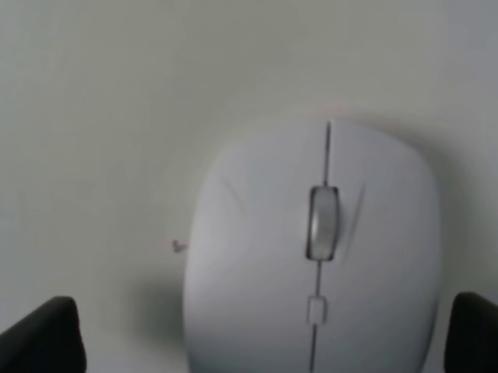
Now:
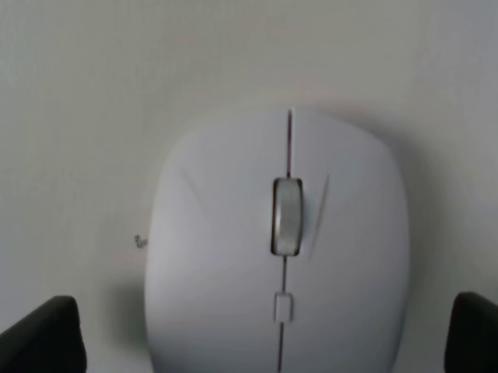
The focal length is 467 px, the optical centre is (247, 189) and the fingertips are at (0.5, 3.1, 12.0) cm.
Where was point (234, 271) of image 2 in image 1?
[270, 274]
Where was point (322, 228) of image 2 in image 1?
[356, 234]
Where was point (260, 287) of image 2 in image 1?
[295, 290]
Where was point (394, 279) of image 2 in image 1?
[426, 282]
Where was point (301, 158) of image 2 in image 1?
[338, 167]
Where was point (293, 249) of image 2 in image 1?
[328, 254]
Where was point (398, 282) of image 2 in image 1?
[430, 285]
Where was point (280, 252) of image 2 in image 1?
[315, 257]
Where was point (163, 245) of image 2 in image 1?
[201, 248]
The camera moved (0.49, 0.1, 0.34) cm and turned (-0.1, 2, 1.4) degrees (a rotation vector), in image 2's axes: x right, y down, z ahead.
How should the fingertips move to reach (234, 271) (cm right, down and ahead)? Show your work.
Match in image 1: (270, 274)
Lens distortion: small
Without the rotation = (270, 274) rotated by (0.1, -2, -1.4) degrees = (256, 273)
Shift in x = 256 - 234 = 22 px
Pixels from centre = 256 - 247 = 9 px
Depth = (focal length · move right - pixels from centre · move ahead) / shift = (467 · 0.49 - 9 · 0.34) / 22 = (228.83 - 3.06) / 22 = 225.77 / 22 = 10.3 cm
Right of the camera = (x - centre x) · depth / focal length = (234 - 247) · 10.3 / 467 = -0.3 cm
Down from the camera = (y - centre y) · depth / focal length = (271 - 189) · 10.3 / 467 = 1.8 cm
From the fingertips = (right, down, depth) - fingertips = (-0.3, 1.8, 10.3) - (0.5, 3.1, 12.0) = (-0.8, -1.3, -1.7) cm
Would the fingertips close on that exact spot? no
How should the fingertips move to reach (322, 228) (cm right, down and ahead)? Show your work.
Match in image 1: (356, 234)
Lens distortion: small
Without the rotation = (356, 234) rotated by (0.1, -2, -1.4) degrees = (340, 230)
Shift in x = 340 - 322 = 18 px
Pixels from centre = 340 - 247 = 93 px
Depth = (focal length · move right - pixels from centre · move ahead) / shift = (467 · 0.49 - 93 · 0.34) / 18 = (228.83 - 31.62) / 18 = 197.21 / 18 = 11.0 cm
Right of the camera = (x - centre x) · depth / focal length = (322 - 247) · 11.0 / 467 = 1.8 cm
Down from the camera = (y - centre y) · depth / focal length = (228 - 189) · 11.0 / 467 = 0.9 cm
From the fingertips = (right, down, depth) - fingertips = (1.8, 0.9, 11.0) - (0.5, 3.1, 12.0) = (1.3, -2.2, -1.0) cm
Would the fingertips close on that exact spot? no
